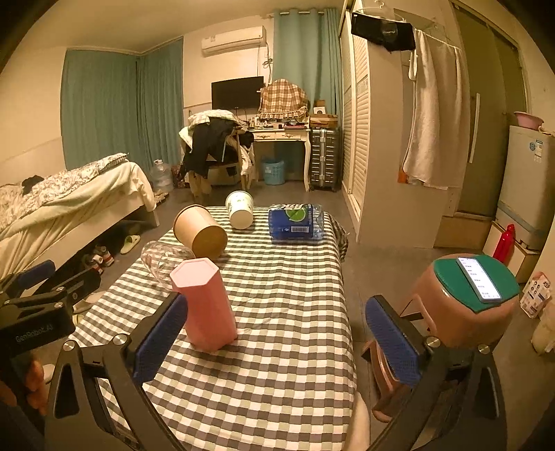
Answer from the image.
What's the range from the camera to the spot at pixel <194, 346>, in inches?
about 9 inches
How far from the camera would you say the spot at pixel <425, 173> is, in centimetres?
about 102 centimetres
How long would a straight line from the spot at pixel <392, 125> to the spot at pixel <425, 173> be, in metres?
about 0.35 metres
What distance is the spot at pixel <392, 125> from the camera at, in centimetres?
about 99 centimetres
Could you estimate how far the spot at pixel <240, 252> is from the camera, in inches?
about 16 inches
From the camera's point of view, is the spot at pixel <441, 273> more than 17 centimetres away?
yes
